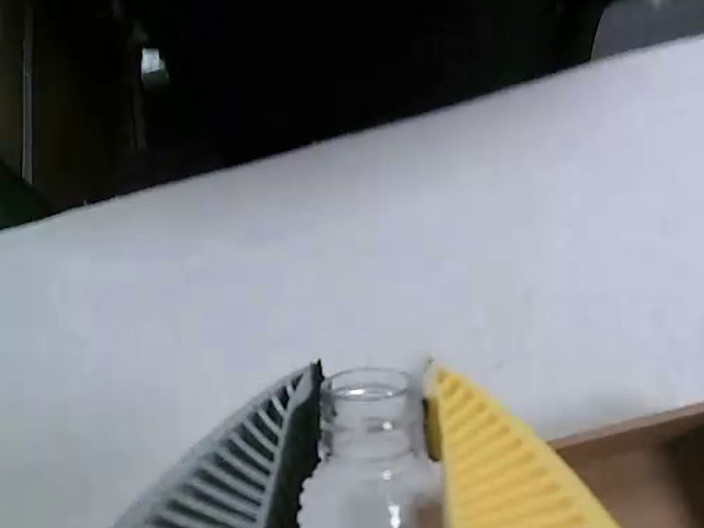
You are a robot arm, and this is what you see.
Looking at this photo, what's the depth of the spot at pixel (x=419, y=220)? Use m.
The spot at pixel (x=419, y=220) sits about 0.403 meters away.

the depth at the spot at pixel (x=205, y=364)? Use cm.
Around 36.1 centimeters.

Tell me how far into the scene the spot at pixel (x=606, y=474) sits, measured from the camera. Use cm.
Roughly 32.1 centimeters.

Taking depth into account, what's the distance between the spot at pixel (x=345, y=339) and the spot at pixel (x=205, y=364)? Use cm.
I'd say 8.1 centimeters.

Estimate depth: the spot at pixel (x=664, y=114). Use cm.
Somewhere near 41.2 centimeters.

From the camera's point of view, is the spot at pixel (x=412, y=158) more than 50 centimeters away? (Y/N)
N

